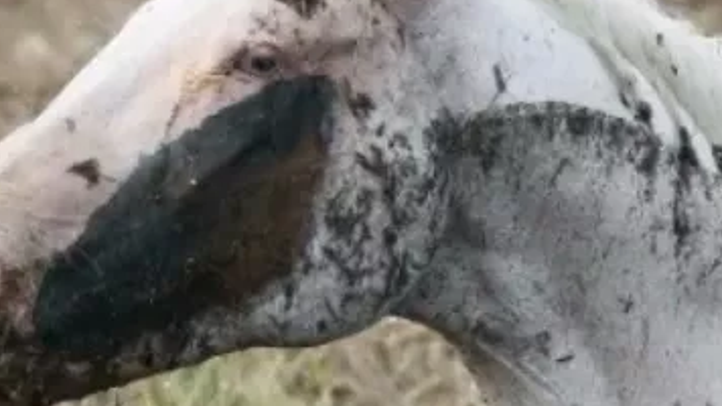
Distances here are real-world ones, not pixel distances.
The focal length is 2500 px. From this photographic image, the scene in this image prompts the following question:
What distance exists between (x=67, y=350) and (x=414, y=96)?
0.49 metres

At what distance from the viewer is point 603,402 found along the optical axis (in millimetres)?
3010

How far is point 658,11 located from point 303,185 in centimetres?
59

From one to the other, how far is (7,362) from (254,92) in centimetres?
41

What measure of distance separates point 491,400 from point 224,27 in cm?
60

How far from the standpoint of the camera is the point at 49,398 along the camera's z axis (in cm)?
289

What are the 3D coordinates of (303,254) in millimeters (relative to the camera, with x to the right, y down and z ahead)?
(-66, 59, 2853)

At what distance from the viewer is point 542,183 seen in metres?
2.95

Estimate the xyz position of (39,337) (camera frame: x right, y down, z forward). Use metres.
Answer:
(-0.36, 0.15, 2.82)

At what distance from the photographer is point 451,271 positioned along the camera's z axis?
9.73 feet

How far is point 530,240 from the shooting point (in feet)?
9.69

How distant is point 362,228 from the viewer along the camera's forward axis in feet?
9.35

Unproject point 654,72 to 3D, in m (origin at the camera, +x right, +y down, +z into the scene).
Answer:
(0.36, -0.16, 3.07)

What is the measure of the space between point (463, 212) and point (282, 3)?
32 centimetres

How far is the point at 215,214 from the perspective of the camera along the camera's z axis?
2.85m

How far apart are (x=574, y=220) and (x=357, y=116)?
300mm

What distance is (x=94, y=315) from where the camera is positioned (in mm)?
2829

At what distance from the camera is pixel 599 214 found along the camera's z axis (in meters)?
2.96
